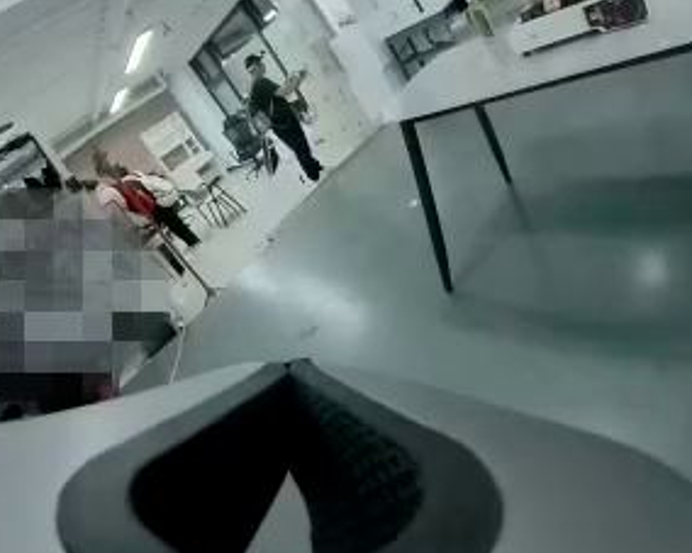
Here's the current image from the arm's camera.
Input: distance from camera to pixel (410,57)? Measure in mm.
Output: approximately 2693 mm
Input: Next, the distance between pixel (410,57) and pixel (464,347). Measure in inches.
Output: approximately 102.5 in
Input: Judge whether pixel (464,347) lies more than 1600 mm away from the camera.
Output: no
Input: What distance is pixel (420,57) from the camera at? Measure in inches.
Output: approximately 104.1 in
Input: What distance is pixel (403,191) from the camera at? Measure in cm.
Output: approximately 196.5 cm
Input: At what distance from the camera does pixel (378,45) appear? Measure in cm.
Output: approximately 253.6 cm
